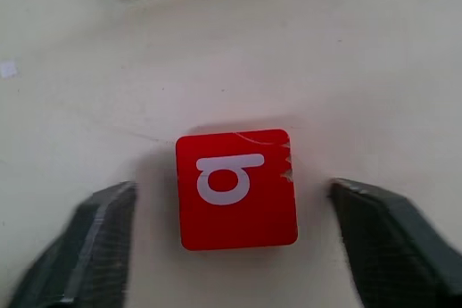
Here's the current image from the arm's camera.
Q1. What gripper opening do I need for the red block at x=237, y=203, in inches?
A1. Around 1.2 inches across.

